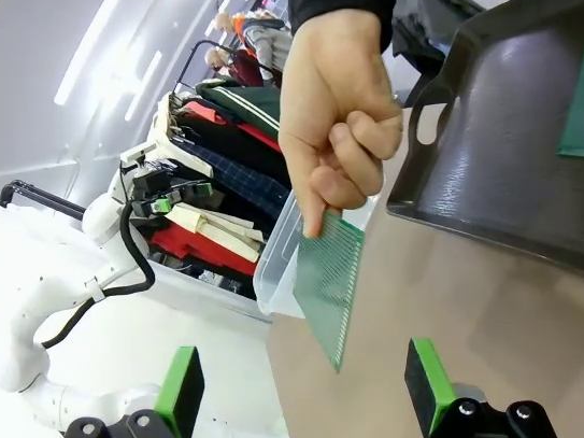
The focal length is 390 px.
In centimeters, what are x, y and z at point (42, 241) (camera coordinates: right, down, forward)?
(-120.2, 9.3, 161.2)

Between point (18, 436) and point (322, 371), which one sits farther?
point (18, 436)

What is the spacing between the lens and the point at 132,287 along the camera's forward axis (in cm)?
82.1

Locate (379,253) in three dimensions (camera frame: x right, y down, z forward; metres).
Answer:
(0.133, 0.052, 0.585)

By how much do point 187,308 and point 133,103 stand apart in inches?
152.35

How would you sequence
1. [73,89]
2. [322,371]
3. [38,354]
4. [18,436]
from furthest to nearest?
1. [73,89]
2. [18,436]
3. [38,354]
4. [322,371]

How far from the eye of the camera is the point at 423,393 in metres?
0.12

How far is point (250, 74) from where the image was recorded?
311.1 cm

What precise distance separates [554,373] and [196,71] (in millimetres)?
6779

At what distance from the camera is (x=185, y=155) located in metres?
1.76

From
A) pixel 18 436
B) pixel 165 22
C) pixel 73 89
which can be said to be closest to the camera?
pixel 18 436

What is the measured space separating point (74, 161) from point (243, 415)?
320.1 centimetres

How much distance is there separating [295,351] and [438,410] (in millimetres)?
644

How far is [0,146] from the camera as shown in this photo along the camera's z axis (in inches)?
84.80

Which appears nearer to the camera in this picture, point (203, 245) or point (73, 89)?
point (203, 245)

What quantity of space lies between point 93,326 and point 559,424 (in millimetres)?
1936

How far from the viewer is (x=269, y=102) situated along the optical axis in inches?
67.12

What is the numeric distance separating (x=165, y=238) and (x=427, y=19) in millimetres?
1676

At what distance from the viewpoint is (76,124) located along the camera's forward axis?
340.5 cm

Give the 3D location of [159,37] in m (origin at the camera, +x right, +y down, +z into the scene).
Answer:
(-1.734, -2.398, 4.550)

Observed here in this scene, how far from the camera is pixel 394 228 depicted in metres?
0.57

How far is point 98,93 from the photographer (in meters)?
3.58

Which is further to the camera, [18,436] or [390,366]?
[18,436]
